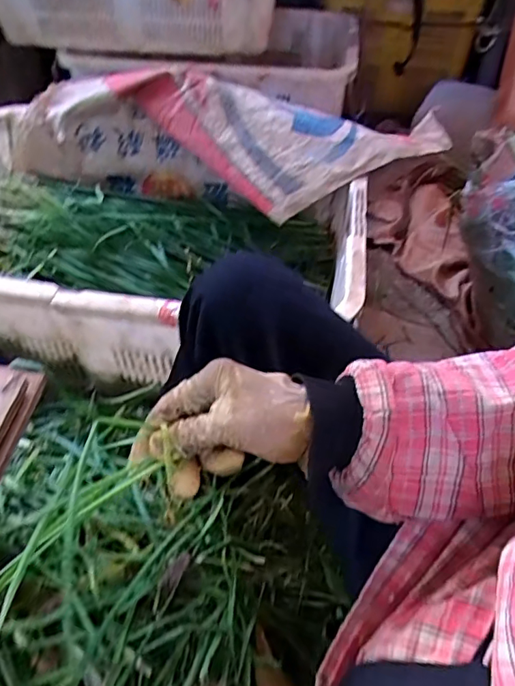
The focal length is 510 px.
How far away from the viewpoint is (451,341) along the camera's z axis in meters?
1.029

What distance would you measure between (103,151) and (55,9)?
420 mm

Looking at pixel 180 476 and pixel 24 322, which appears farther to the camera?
pixel 24 322

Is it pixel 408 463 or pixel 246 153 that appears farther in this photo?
pixel 246 153

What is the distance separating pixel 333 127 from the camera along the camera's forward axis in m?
0.761

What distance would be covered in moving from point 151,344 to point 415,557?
40.1 centimetres

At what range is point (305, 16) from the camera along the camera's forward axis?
1299mm

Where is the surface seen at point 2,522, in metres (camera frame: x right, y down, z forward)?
(-0.260, 0.183, 0.532)

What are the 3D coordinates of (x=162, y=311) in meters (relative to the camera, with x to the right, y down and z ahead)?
(-0.107, -0.036, 0.576)

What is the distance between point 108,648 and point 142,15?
43.02 inches

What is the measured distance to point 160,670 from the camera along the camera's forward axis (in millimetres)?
468

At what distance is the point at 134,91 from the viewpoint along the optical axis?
0.815 metres

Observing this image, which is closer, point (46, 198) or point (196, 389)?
point (196, 389)

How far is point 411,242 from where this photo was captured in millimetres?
1177

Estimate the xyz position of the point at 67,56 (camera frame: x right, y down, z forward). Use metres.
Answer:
(-0.406, -0.614, 1.096)

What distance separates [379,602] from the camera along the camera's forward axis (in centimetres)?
38.0

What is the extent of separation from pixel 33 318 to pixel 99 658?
0.390m

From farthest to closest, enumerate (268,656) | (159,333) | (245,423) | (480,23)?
(480,23), (159,333), (268,656), (245,423)

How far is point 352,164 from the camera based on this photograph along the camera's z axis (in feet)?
2.502

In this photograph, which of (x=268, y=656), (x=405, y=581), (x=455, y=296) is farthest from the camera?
(x=455, y=296)

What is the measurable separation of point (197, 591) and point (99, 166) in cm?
71.2

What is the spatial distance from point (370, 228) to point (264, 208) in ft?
1.744

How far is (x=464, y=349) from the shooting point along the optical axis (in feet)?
3.366
